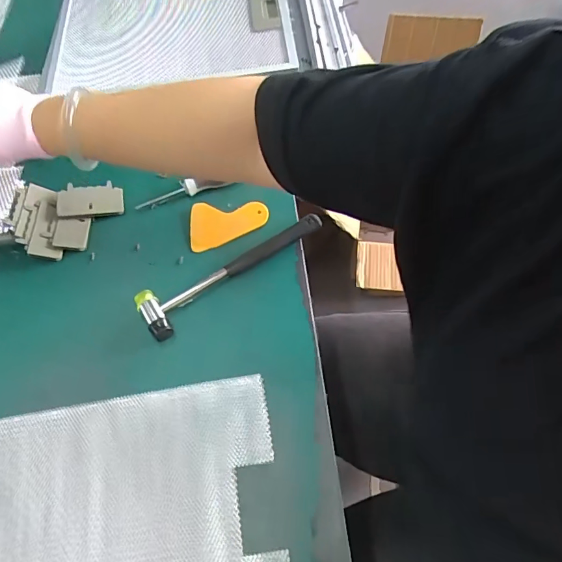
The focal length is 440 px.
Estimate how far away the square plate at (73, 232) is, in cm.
58.3
